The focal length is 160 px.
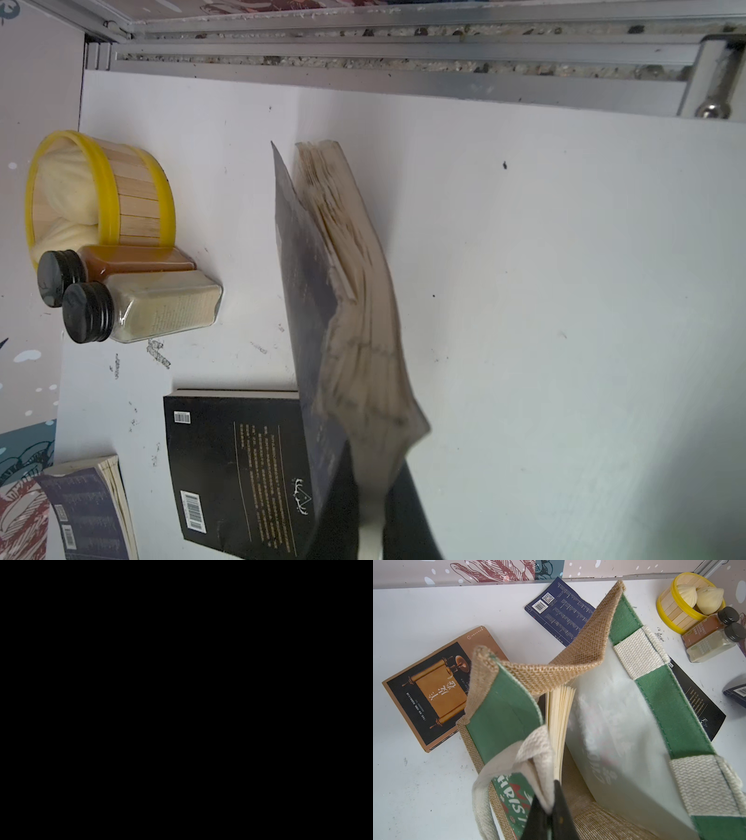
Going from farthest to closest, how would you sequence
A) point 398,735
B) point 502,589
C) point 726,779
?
point 502,589
point 398,735
point 726,779

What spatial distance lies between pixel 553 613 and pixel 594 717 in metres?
0.32

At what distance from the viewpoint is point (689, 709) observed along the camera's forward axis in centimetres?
14.6

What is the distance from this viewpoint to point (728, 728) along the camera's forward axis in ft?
1.46

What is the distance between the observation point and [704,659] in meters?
0.47

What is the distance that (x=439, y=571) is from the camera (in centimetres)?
37.5

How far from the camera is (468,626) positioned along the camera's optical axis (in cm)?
35.8

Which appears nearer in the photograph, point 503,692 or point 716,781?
point 503,692

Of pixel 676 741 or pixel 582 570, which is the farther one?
pixel 582 570

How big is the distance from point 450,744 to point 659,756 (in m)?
0.32

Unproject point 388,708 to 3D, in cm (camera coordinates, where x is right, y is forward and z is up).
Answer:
(-31.6, 27.4, -1.5)

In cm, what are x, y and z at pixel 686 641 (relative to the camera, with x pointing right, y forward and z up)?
(36.6, 49.5, 15.9)

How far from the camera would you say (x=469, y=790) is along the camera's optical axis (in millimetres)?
270

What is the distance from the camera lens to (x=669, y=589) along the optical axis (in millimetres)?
492

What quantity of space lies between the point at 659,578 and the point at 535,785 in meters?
0.80

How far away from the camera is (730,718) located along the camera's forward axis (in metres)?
0.46

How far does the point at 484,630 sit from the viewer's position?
33.1cm

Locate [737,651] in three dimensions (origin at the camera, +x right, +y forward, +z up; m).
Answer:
(0.558, 0.549, 0.145)

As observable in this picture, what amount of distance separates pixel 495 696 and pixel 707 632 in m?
0.57

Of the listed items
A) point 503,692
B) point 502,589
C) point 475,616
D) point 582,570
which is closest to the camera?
point 503,692

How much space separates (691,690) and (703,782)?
0.38 metres

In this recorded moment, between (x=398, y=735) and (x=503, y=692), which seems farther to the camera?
(x=398, y=735)

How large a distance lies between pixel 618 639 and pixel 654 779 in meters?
0.14
